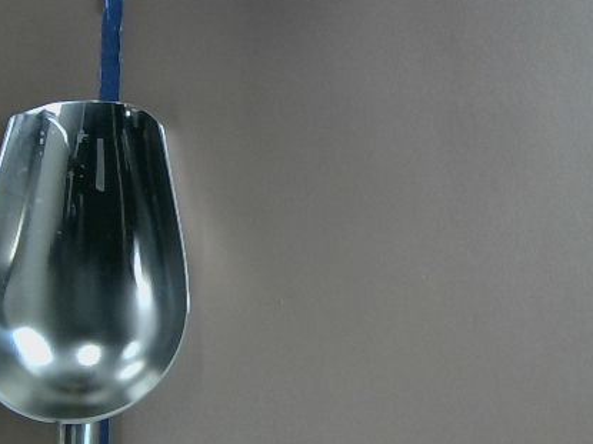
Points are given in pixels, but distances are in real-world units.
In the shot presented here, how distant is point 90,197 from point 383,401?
0.18 meters

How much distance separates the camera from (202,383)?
341mm

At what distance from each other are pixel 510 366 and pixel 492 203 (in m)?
0.09

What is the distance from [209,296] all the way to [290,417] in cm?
7.6

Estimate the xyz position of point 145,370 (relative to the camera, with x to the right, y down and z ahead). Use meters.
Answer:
(-0.068, 0.067, 0.299)

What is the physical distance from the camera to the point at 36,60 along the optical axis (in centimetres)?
32.9

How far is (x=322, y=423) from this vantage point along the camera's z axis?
1.126ft

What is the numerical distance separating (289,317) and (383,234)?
64 mm

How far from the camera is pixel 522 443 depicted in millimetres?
346

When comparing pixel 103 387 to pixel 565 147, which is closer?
pixel 103 387

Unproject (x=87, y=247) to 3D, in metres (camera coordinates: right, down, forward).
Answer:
(-0.096, 0.012, 0.307)

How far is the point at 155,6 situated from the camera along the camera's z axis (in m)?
0.33

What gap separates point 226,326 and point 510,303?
0.15 metres

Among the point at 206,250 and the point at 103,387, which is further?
the point at 206,250

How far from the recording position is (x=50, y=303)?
0.30 meters

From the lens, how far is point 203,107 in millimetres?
332

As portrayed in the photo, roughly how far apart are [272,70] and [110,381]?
0.550ft

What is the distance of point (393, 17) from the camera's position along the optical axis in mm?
332

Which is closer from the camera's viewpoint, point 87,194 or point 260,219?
point 87,194

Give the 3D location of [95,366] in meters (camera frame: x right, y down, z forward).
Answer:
(-0.091, 0.065, 0.301)

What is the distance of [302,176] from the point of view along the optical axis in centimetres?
33.5
